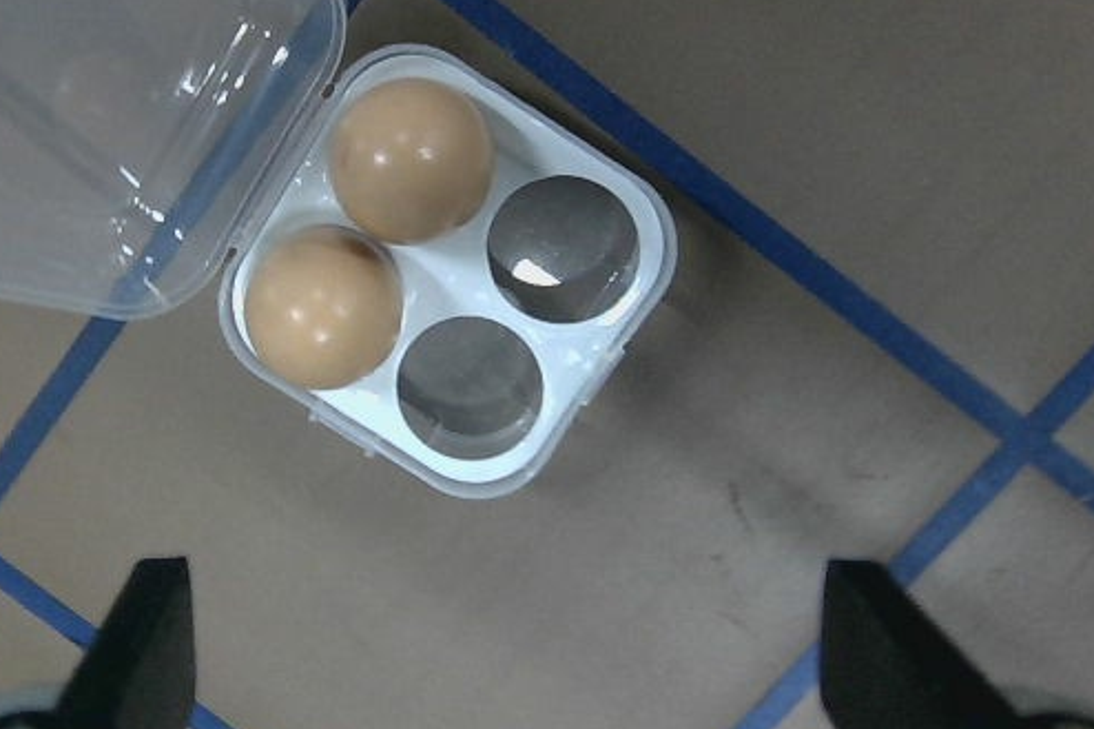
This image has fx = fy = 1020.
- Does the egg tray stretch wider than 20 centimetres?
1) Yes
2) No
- 2
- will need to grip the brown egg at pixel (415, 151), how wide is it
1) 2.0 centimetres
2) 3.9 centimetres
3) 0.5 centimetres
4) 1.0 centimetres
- 2
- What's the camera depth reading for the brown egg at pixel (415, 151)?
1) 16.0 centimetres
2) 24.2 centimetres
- 2
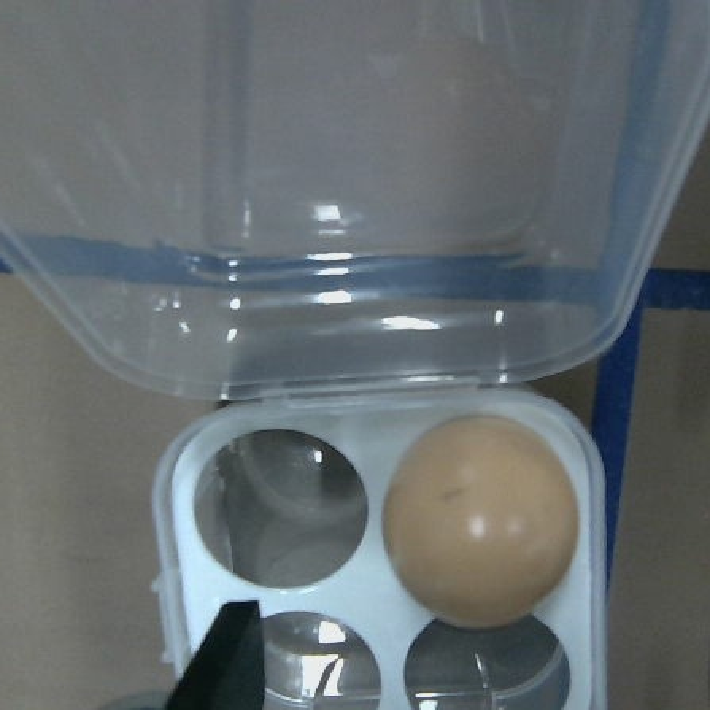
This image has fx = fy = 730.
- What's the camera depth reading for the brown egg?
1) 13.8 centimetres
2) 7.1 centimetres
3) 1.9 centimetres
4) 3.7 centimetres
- 1
